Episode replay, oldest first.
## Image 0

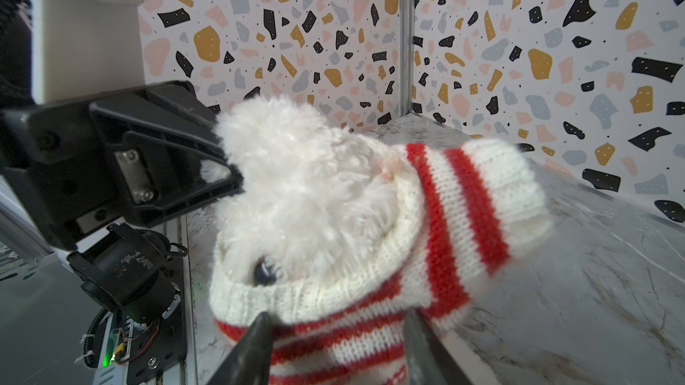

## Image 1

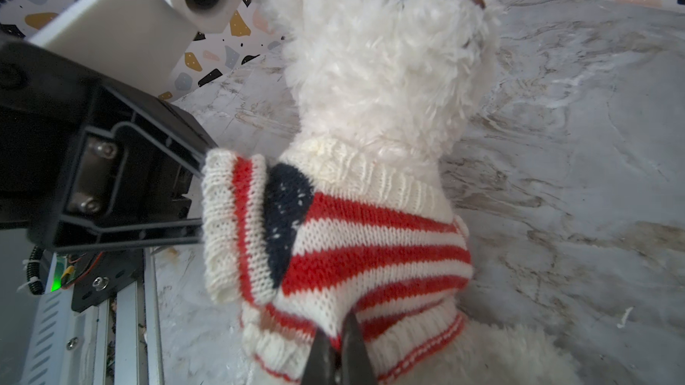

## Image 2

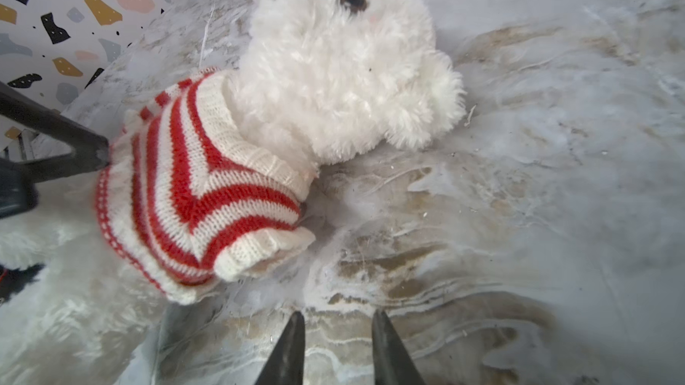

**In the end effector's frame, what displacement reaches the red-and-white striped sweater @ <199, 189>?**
Head 0.061 metres to the left, 0.031 metres up and 0.040 metres forward.

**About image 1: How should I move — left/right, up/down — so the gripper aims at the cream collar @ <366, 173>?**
Approximately 0.012 metres to the right and 0.043 metres up.

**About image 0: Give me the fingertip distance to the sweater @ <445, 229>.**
Looks like 0.052 metres.

